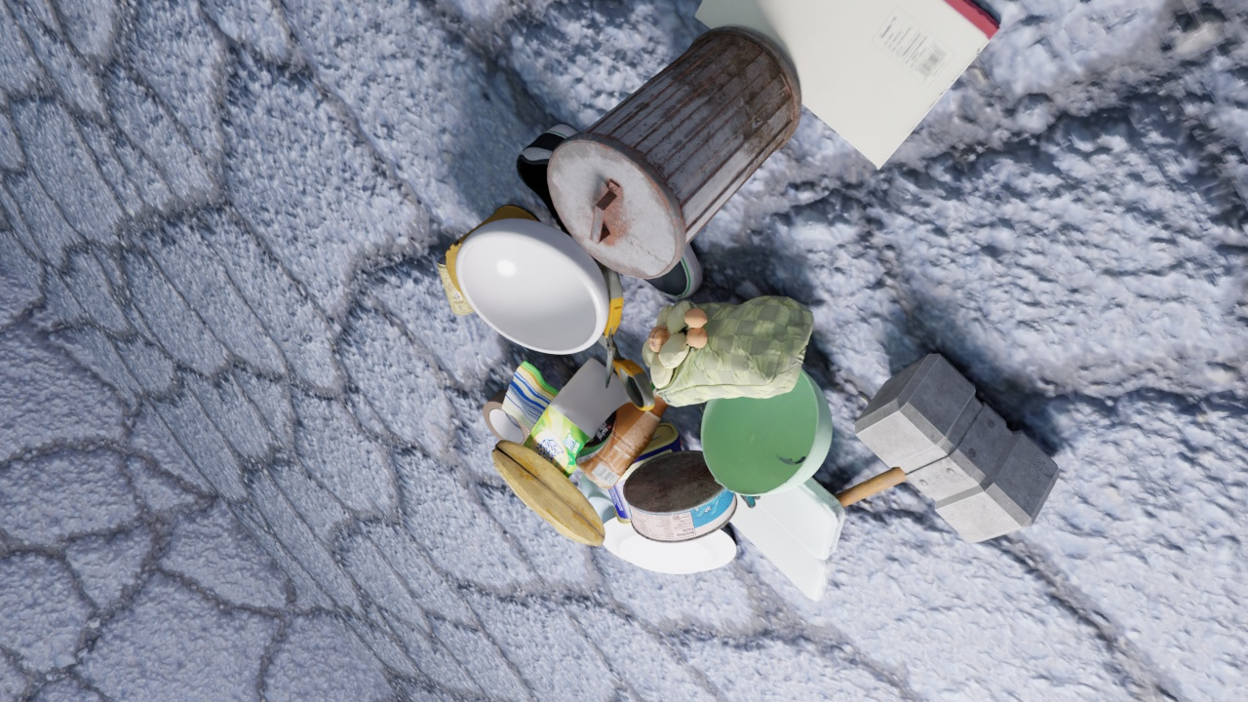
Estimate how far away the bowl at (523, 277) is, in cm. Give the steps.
Edge pixels: (458, 286), (606, 286)
Physical span ≈ 16.0 cm
Span in pixels = 606 - 458 = 148 px
Focal length ≈ 890 px
Distance = focal length · physical span / span in pixels = 890 · 16.0 / 148 = 96.2 cm
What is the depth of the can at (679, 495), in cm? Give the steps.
Edge pixels: (622, 494), (734, 495)
Physical span ≈ 13.2 cm
Span in pixels = √((734 - 622)² + (495 - 494)²) = 112 px
Distance = focal length · physical span / span in pixels = 890 · 13.2 / 112 = 104.9 cm
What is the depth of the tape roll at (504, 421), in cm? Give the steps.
Edge pixels: (496, 393), (522, 443)
Physical span ≈ 8.5 cm
Span in pixels = √((522 - 496)² + (443 - 393)²) = 56 px
Distance = focal length · physical span / span in pixels = 890 · 8.5 / 56 = 135.1 cm
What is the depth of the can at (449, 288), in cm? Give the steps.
Edge pixels: (436, 265), (467, 315)
Physical span ≈ 8.0 cm
Span in pixels = √((467 - 436)² + (315 - 265)²) = 59 px
Distance = focal length · physical span / span in pixels = 890 · 8.0 / 59 = 120.7 cm
